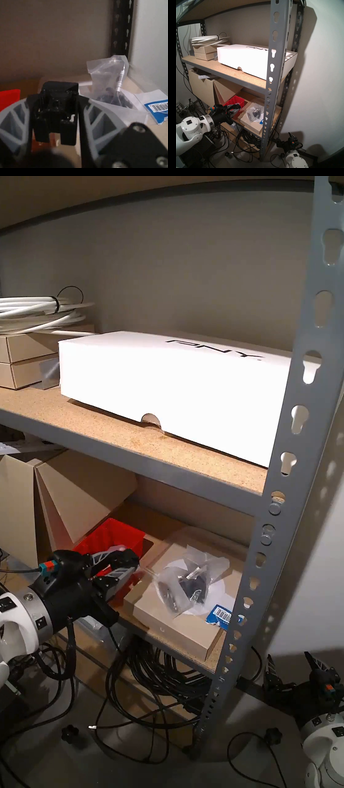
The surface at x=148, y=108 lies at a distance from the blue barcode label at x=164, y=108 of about 1.1 inches.
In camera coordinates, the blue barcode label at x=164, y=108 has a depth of 10.0 inches.
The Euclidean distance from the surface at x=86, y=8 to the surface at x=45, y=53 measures 6.6 inches.
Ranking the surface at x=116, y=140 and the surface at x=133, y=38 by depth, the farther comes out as the surface at x=133, y=38.
